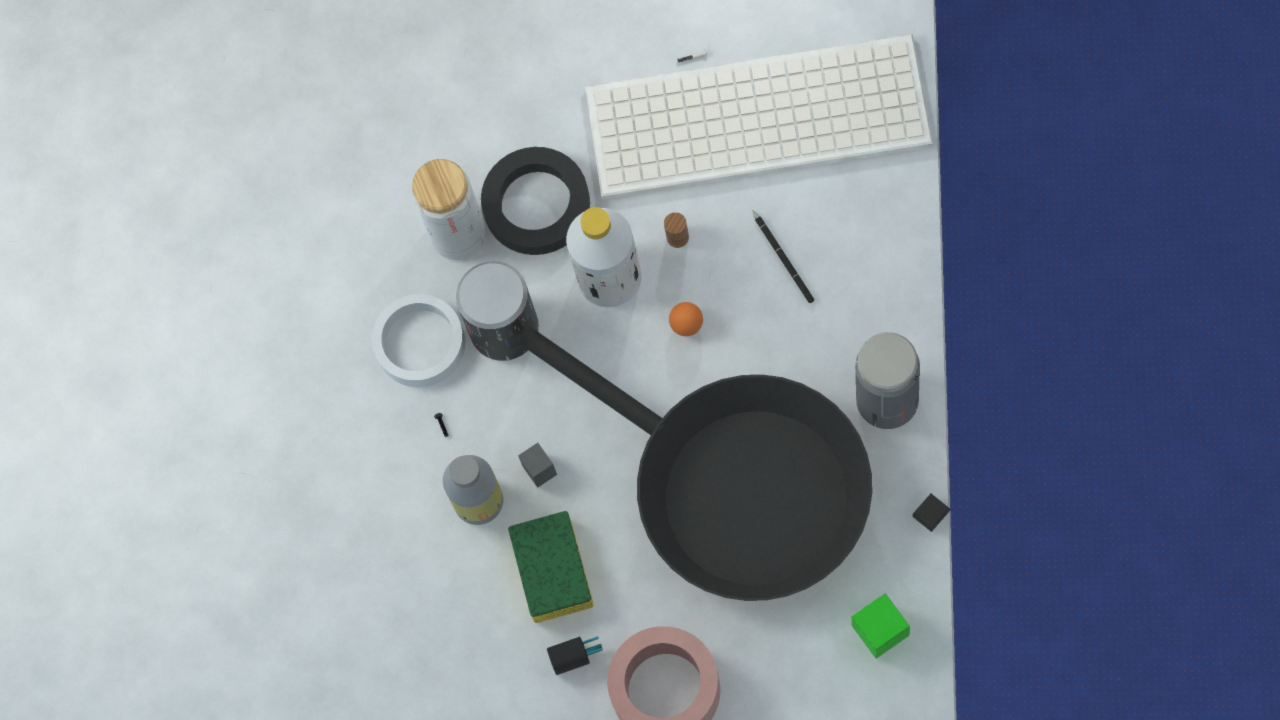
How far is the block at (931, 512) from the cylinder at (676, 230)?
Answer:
40 cm
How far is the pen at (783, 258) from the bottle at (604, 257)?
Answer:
22 cm
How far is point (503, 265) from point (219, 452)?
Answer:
37 cm
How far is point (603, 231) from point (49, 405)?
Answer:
64 cm
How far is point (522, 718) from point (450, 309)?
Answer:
44 cm
